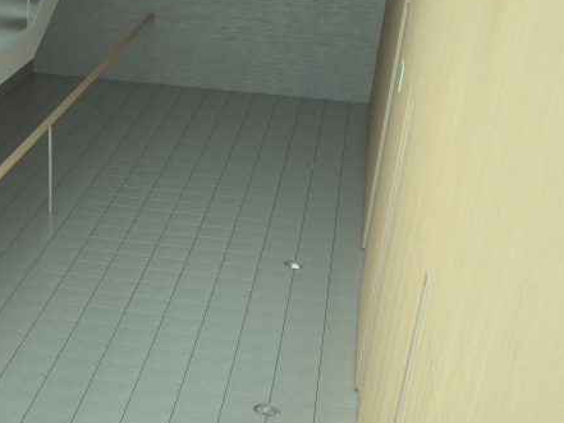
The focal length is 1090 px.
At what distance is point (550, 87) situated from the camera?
8.45ft

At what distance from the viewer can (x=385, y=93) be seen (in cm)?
1137

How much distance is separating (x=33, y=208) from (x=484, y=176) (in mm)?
8513

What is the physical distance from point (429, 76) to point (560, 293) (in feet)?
13.7

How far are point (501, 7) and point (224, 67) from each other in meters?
13.1

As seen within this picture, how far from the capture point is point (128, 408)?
24.7 ft

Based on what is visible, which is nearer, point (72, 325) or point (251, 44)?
point (72, 325)

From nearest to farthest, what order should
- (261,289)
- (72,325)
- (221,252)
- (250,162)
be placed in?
1. (72,325)
2. (261,289)
3. (221,252)
4. (250,162)

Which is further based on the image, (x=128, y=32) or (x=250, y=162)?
(x=128, y=32)

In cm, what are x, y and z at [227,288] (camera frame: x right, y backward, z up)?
(-45, -981, -61)

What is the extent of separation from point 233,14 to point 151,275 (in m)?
7.18

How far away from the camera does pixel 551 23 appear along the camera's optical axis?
8.96 ft

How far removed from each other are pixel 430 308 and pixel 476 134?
0.65 metres

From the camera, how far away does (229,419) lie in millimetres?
7517

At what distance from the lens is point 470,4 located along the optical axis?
15.3 ft

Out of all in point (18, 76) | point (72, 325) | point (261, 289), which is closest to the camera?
point (72, 325)

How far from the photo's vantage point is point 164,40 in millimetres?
16603

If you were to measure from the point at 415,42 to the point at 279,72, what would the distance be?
28.9ft

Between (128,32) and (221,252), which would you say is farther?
(128,32)

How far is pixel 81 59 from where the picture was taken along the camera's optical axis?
16.7 m

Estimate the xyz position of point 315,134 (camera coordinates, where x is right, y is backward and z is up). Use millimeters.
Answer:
(384, -14868, 861)

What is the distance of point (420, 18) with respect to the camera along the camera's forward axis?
7784mm

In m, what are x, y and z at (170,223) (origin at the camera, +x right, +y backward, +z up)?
(-1.07, -11.28, -0.09)
